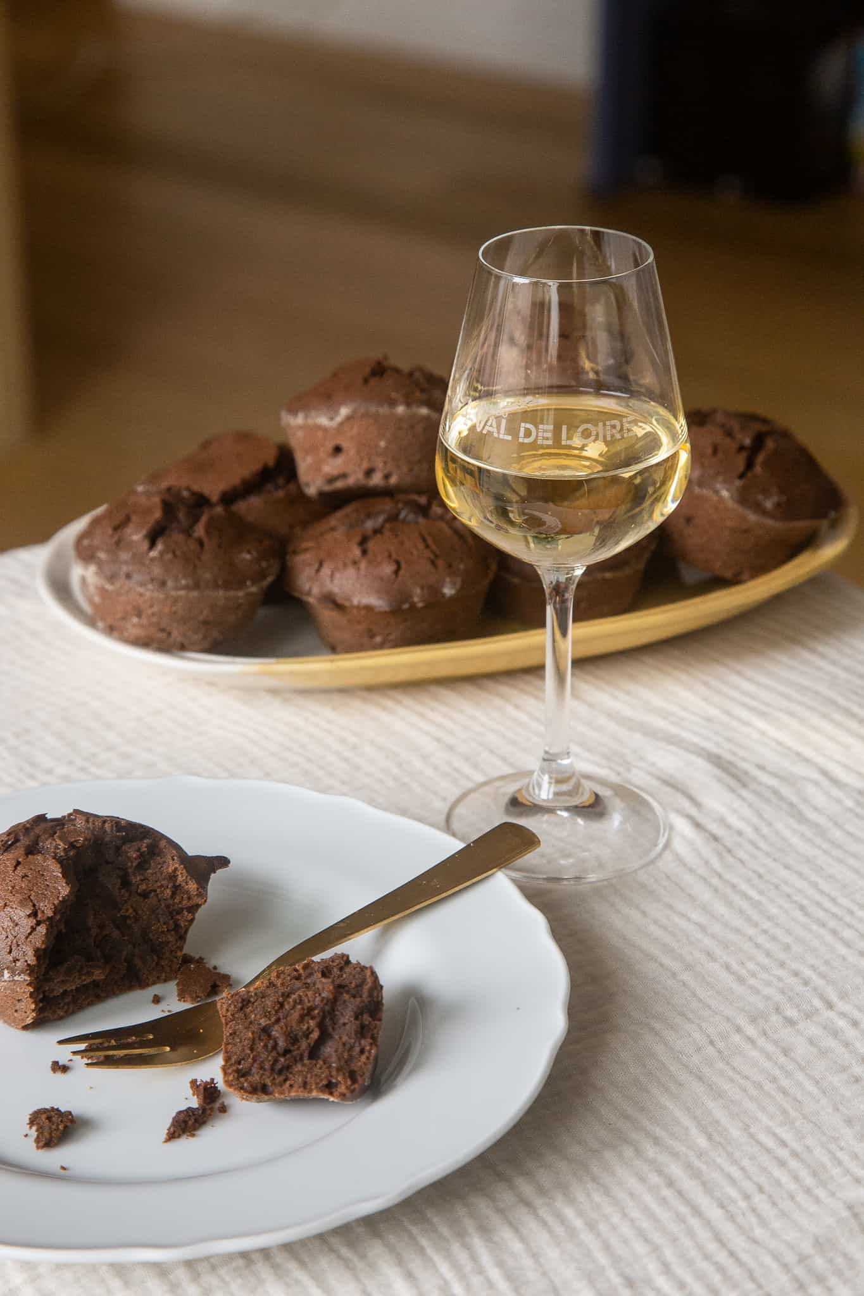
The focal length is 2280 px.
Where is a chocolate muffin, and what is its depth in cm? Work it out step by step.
Position in the image: (388, 573)
Opposite edges: (285, 573), (492, 573)
Apparent size = 492 - 285 = 207 px
True size ≈ 7.2 cm
Depth = focal length × true size / apparent size = 2280 × 7.2 / 207 = 79.3 cm
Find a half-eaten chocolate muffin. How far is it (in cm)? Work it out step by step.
Position in the image: (303, 1032)
Opposite edges: (221, 1067), (382, 998)
Apparent size = √((382 - 221)² + (1067 - 998)²) = 175 px
True size ≈ 4.3 cm
Depth = focal length × true size / apparent size = 2280 × 4.3 / 175 = 56.0 cm
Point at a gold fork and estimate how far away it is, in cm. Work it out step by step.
Position in the image: (383, 909)
Opposite edges: (92, 1068), (535, 834)
Apparent size = √((535 - 92)² + (1068 - 834)²) = 501 px
True size ≈ 13.4 cm
Depth = focal length × true size / apparent size = 2280 × 13.4 / 501 = 61.0 cm
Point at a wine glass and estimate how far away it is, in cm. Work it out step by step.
Position in the image: (566, 490)
Opposite edges: (561, 226), (566, 879)
Apparent size = √((566 - 561)² + (879 - 226)²) = 653 px
True size ≈ 18.5 cm
Depth = focal length × true size / apparent size = 2280 × 18.5 / 653 = 64.6 cm
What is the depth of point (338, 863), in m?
0.64
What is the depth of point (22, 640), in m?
0.82
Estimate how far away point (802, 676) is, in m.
0.79
